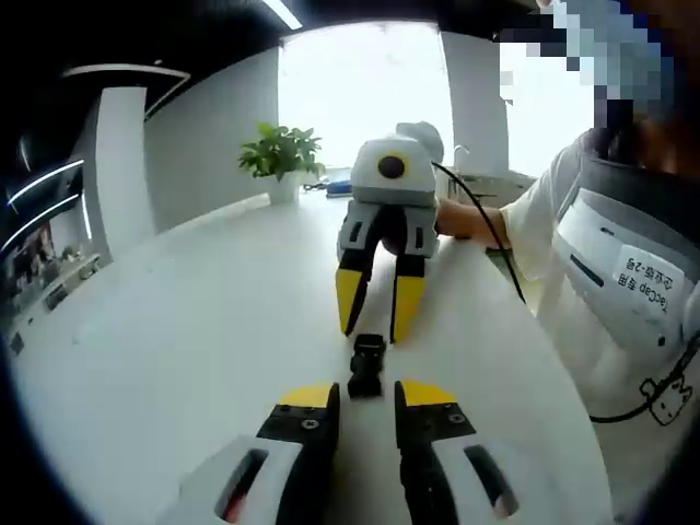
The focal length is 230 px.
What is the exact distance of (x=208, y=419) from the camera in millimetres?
102

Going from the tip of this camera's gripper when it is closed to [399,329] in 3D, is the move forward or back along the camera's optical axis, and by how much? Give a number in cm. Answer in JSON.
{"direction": "forward", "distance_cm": 3.3}

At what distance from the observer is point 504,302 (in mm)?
199

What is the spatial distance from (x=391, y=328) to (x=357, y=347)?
29mm

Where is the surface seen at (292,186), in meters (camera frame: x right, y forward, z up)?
(-0.289, 0.902, 0.368)

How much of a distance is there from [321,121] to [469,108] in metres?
1.547

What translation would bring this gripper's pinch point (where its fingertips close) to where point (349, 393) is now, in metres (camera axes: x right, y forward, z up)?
(-0.004, 0.002, -0.022)

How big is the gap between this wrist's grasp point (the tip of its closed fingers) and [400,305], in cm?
5.7

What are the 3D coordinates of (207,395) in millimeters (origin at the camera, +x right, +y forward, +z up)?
(-108, 120, -86)

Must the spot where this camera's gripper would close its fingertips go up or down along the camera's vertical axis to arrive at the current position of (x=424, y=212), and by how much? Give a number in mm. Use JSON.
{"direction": "up", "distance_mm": 109}

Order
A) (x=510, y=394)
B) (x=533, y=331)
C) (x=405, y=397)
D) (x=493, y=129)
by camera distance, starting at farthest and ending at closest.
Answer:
(x=493, y=129)
(x=533, y=331)
(x=510, y=394)
(x=405, y=397)

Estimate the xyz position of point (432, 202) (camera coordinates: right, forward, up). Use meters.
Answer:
(0.070, 0.212, 0.069)

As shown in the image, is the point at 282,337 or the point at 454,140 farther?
the point at 454,140

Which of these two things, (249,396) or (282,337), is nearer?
(249,396)

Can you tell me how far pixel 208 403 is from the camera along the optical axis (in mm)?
114

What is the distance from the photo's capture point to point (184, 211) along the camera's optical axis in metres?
2.450

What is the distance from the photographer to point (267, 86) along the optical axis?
181.9 centimetres

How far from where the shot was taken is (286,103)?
6.408ft

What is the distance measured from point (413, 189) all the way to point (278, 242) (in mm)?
301

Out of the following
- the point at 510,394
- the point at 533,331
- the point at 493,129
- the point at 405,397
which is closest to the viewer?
the point at 405,397

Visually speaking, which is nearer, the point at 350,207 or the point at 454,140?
the point at 350,207

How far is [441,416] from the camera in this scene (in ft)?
0.237

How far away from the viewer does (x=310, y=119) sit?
6.682 ft

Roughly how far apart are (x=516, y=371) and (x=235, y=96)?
321.7 centimetres

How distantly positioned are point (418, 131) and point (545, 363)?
9.19 inches

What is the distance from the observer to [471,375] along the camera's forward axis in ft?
0.431

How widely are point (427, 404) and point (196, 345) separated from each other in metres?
0.198
